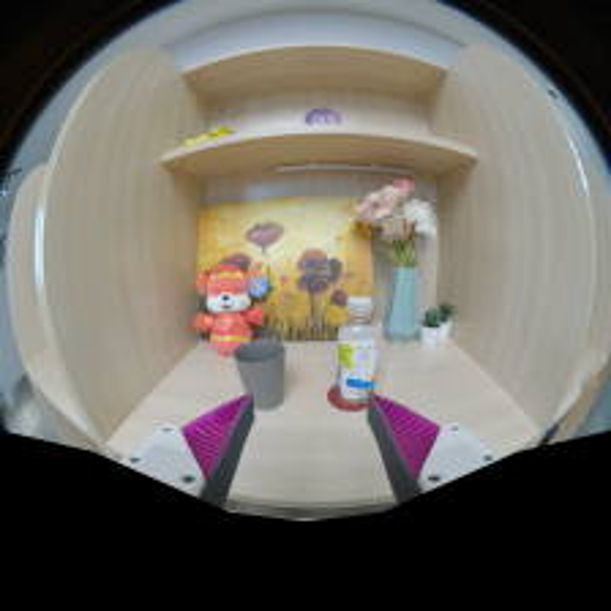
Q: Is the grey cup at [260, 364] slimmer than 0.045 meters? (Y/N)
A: N.
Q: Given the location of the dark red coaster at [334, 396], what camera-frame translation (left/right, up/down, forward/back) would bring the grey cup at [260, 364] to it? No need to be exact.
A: 0.12 meters to the right, 0.08 meters down, 0.07 meters forward.
